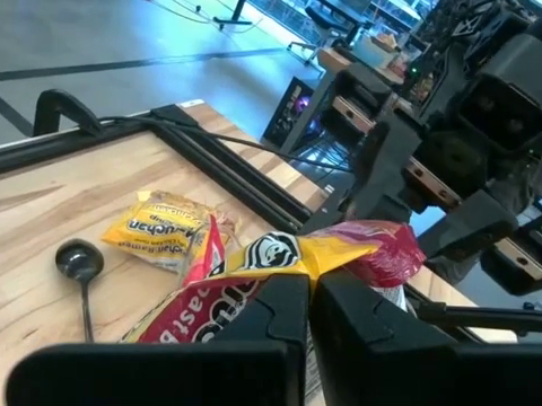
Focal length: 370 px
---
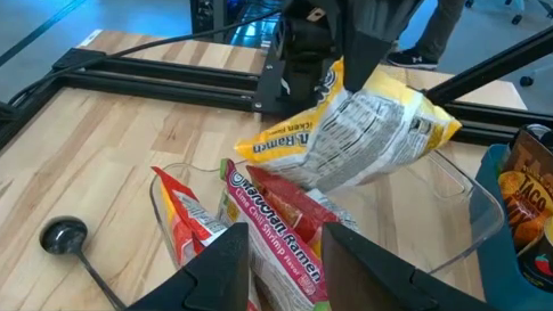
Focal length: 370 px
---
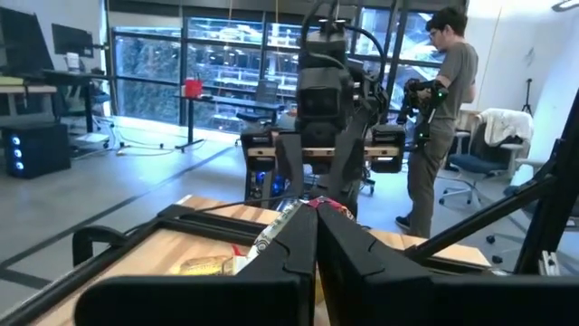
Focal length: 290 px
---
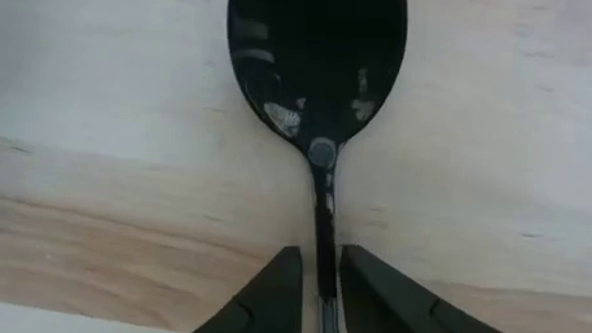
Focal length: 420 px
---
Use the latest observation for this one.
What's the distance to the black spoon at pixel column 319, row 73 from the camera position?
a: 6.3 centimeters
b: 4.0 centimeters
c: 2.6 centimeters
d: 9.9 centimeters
d
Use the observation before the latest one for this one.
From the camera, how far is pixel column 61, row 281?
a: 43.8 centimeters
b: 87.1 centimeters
a
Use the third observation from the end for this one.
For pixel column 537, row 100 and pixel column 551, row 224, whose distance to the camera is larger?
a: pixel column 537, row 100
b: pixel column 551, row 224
a
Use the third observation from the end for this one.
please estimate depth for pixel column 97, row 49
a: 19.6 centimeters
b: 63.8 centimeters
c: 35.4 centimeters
b
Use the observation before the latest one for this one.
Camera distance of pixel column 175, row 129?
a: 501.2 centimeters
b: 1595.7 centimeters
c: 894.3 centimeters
a
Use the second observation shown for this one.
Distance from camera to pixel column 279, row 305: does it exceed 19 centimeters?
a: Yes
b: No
a
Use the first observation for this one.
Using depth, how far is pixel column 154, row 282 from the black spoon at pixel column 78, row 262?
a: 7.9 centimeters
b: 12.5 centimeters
a
